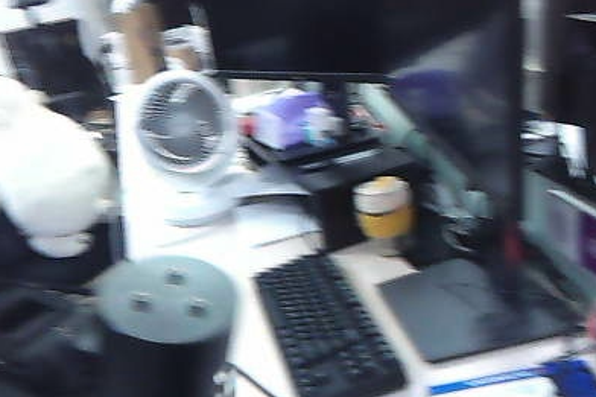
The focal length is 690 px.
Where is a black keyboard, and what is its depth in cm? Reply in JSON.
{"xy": [341, 361], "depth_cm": 86.9}
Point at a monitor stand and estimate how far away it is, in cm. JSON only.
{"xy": [459, 308], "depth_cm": 97.5}
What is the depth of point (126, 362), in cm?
28.8
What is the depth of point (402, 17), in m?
0.961
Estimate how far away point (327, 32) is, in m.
1.230
